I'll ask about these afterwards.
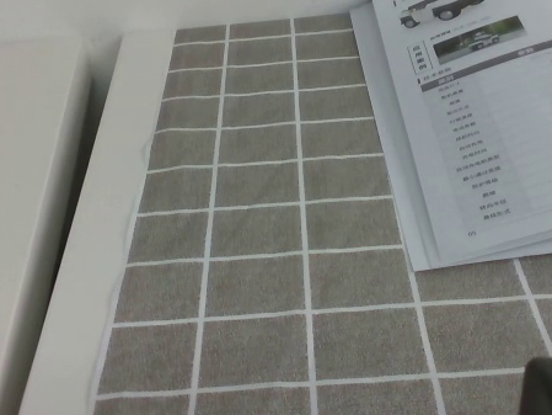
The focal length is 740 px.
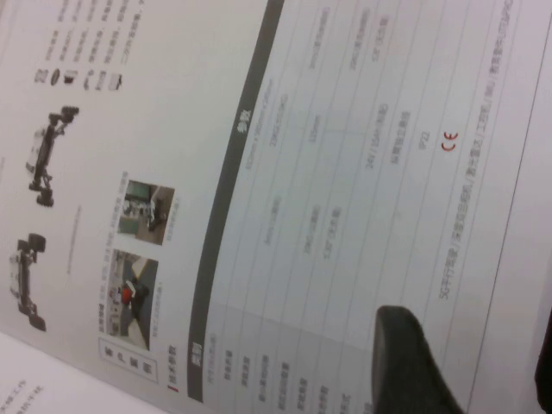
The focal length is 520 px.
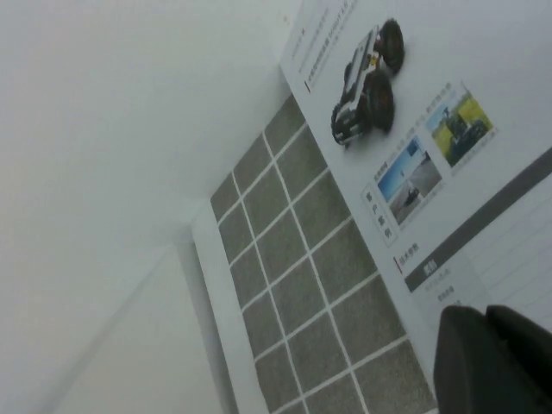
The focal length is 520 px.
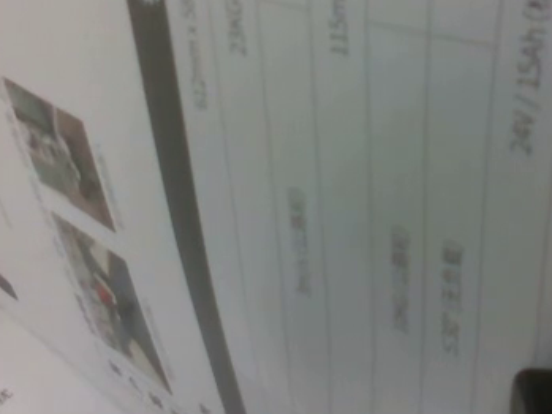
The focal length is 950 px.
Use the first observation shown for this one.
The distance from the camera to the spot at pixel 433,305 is 33.8 cm.
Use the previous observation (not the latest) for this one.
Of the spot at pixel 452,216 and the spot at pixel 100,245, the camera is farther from the spot at pixel 100,245.
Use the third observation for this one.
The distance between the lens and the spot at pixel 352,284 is 34.8 cm.
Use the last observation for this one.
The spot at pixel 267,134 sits 12.6 cm from the camera.
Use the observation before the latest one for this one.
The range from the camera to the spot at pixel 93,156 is 37.2 cm.
